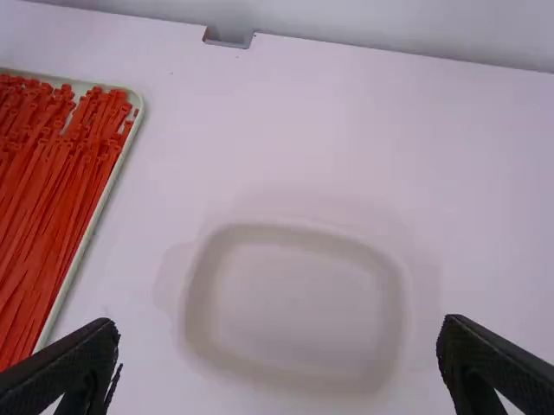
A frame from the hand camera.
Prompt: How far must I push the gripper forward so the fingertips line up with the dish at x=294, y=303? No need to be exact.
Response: 178 mm

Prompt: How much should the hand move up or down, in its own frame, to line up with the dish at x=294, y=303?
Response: Down 142 mm

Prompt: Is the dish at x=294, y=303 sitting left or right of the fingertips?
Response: Right

